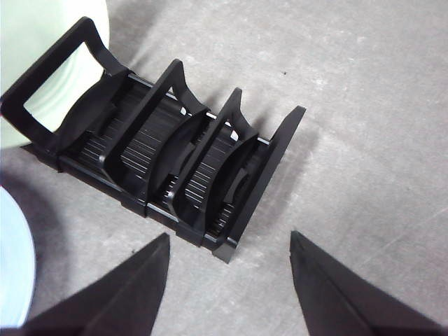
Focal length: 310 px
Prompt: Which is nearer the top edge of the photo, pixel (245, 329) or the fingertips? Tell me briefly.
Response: The fingertips are nearer the top of the photo than pixel (245, 329).

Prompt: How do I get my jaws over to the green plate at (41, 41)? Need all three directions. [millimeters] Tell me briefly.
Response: 190mm left, 75mm up and 239mm forward in the gripper frame.

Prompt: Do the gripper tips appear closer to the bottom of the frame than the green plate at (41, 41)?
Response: Yes.

